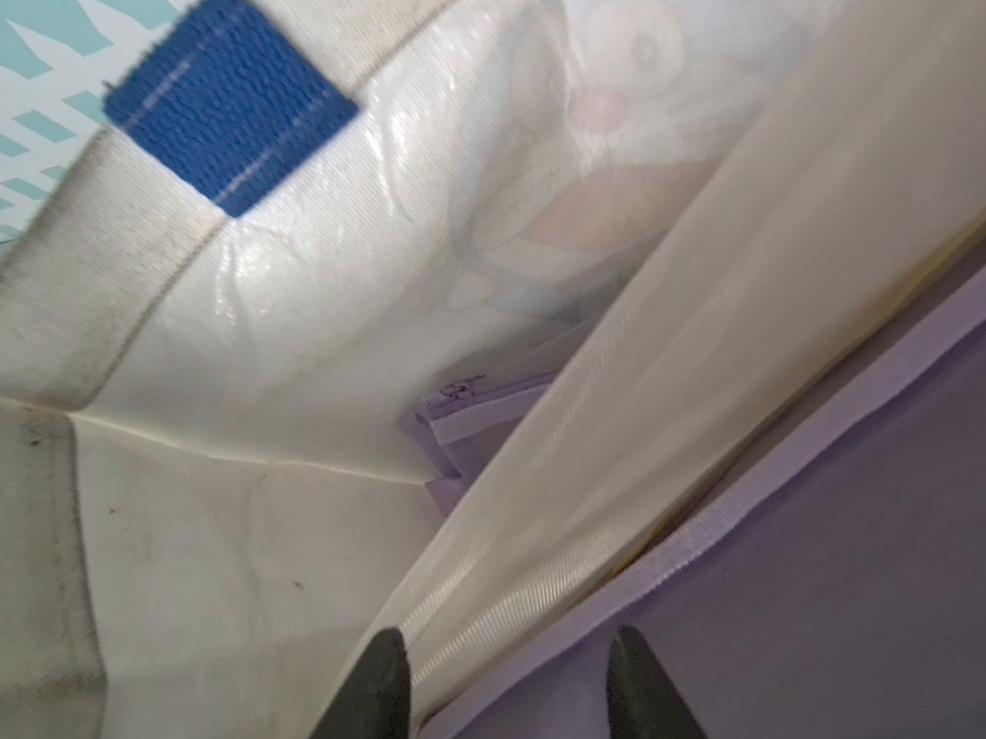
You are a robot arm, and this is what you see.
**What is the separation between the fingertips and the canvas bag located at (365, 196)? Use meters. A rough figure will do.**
Roughly 0.11 m

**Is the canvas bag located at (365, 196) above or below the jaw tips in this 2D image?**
Above

